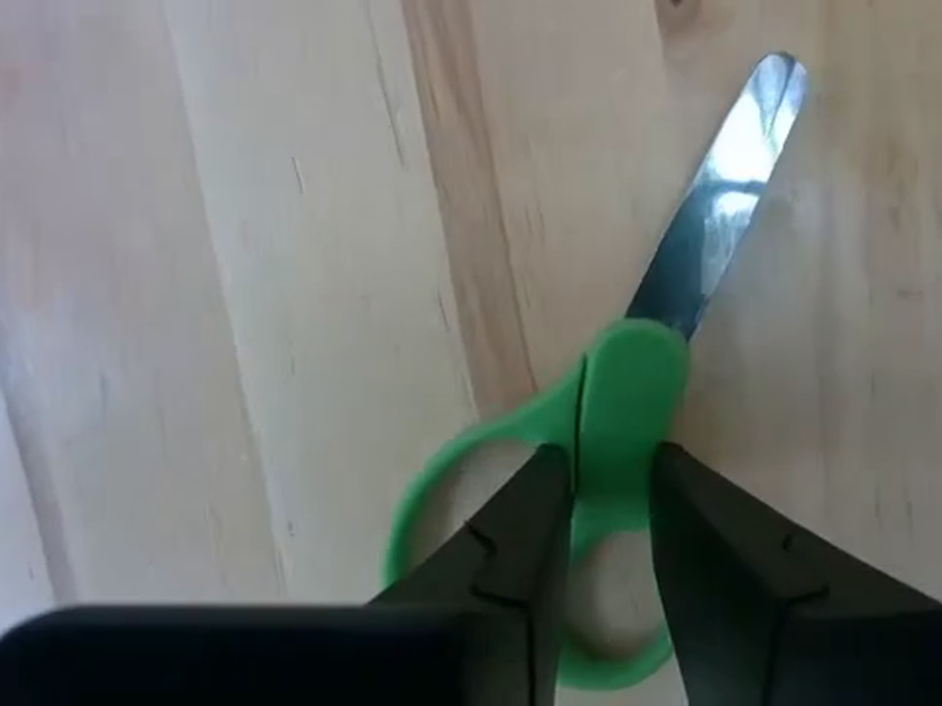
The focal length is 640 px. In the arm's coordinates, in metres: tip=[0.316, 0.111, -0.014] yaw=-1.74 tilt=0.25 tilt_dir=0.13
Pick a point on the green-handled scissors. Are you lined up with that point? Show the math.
Green-handled scissors: pixel (601, 414)
Spot straight below the gripper: (611, 470)
Gap right in the image ≈ -0.002 m
Gap up in the image ≈ 0.011 m
Image right, in the arm's axes = (cos(yaw), sin(yaw)) = (cos(-1.74), sin(-1.74)) = (-0.168, -0.986)
Image up, in the arm's axes = (-sin(yaw), cos(yaw)) = (0.986, -0.168)
Move = gap right * image right + gap up * image up = -0.002 * (-0.168, -0.986) + 0.011 * (0.986, -0.168) = (0.011, 0.000) m
Target = tip + move = (0.316, 0.111) + (0.011, 0.000) = (0.327, 0.111) m
Length of the move = sqrt(0.011^2 + 0.000^2) = 0.011 m
Lined up (within 0.02 m)? 0.011 < 0.02, so yes
